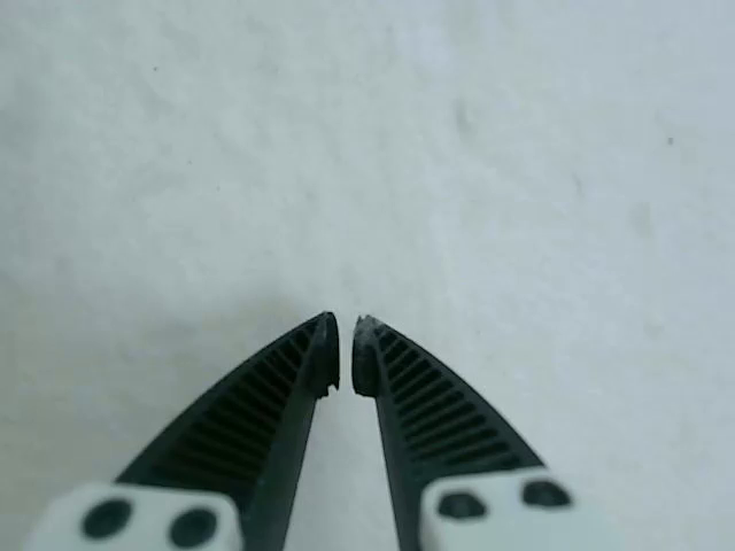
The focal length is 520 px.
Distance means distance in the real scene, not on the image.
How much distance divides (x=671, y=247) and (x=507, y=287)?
0.071 metres

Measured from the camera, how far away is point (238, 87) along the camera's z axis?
173 millimetres

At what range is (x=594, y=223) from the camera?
19.5 centimetres

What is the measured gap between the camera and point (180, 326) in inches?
6.22

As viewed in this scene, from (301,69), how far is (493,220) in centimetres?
8.5

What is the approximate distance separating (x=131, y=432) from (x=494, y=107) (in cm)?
16.3

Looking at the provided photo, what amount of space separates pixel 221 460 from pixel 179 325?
0.261ft

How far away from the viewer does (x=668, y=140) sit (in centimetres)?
20.7

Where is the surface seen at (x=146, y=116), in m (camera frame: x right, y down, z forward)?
(-0.074, -0.051, 0.165)

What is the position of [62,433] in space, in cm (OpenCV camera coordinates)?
(-9.0, 4.5, 14.7)

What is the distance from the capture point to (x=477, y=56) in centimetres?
19.5

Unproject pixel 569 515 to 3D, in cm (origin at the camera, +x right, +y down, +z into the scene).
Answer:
(2.7, 3.4, 7.4)

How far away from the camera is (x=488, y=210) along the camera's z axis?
18.6 cm

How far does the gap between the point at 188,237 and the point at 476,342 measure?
0.100m

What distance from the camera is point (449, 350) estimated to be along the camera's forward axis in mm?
175

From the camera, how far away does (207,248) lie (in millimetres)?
163

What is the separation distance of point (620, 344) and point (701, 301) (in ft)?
0.131

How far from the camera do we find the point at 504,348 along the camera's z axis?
18.0cm
